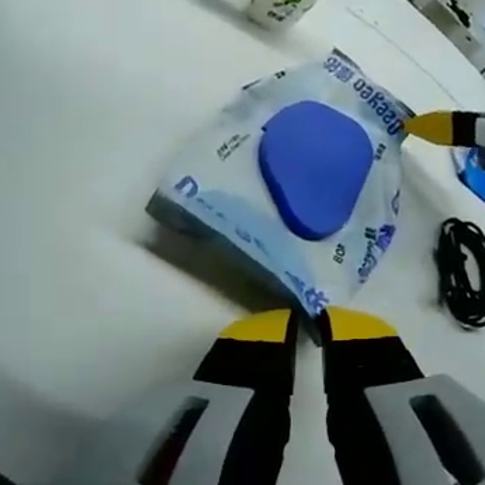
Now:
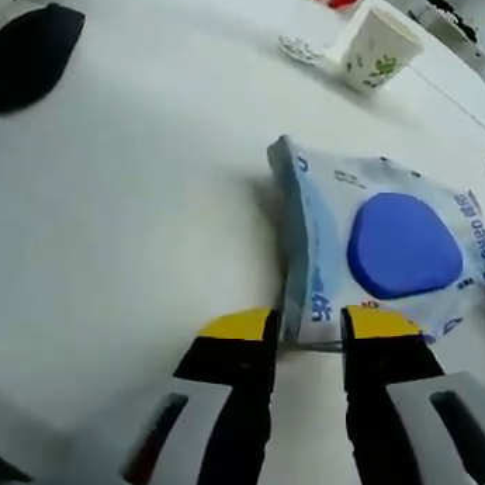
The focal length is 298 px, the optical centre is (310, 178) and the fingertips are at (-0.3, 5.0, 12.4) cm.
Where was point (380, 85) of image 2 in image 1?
[289, 18]
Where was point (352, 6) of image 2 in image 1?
out of view
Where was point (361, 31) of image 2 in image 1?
out of view
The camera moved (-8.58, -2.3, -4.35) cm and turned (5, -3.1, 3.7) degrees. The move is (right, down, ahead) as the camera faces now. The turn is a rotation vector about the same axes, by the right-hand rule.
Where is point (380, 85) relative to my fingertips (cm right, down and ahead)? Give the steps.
Same point in image 1: (289, 18)
Lens distortion: too large to triangulate
Depth by eye ~ 29.2 cm
Right of the camera ~ 7.2 cm
Down from the camera ~ -9.7 cm
Offset = (right, down, depth) - fingertips = (7.2, -9.7, 29.2) - (-0.3, 5.0, 12.4) = (7.5, -14.7, 16.8) cm
If I closed now, would that point be between the fingertips? no
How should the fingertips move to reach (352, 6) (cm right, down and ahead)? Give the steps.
Same point in image 1: out of view, so can't triangulate
Depth by eye ~ 23.2 cm
Right of the camera ~ 3.7 cm
Down from the camera ~ -15.4 cm
Offset = (right, down, depth) - fingertips = (3.7, -15.4, 23.2) - (-0.3, 5.0, 12.4) = (4.0, -20.4, 10.8) cm
If I closed now, would that point be between the fingertips? no
